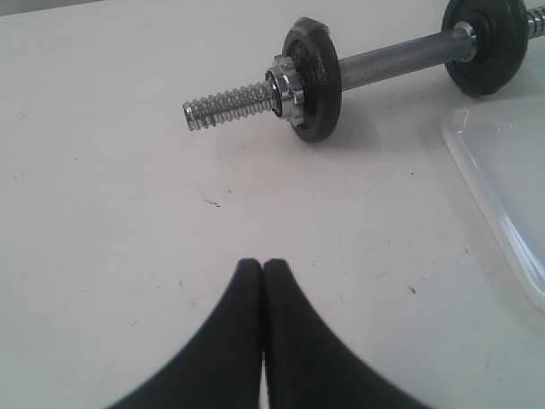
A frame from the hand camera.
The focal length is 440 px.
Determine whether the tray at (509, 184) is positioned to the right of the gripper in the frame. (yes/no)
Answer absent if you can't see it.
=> yes
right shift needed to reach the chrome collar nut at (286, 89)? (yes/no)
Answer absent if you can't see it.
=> yes
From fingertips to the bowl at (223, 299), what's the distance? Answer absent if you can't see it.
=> absent
